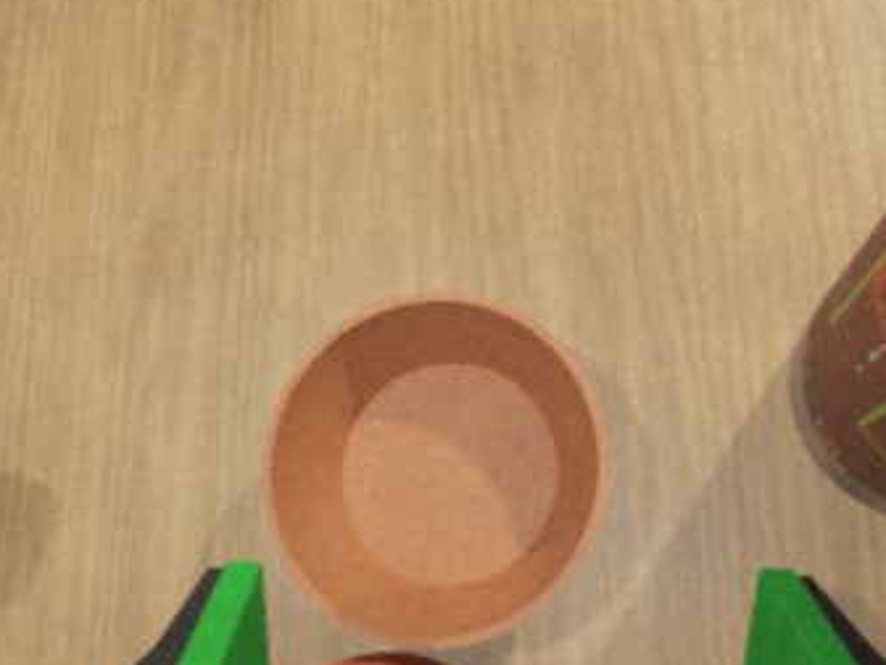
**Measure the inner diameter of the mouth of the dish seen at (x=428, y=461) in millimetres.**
67

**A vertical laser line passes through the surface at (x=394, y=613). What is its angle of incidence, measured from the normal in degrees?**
63

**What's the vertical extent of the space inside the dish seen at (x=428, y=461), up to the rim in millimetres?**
17

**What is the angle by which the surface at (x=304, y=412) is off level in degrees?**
63

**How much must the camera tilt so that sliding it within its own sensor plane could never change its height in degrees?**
20

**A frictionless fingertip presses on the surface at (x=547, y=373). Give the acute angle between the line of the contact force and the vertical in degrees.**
62

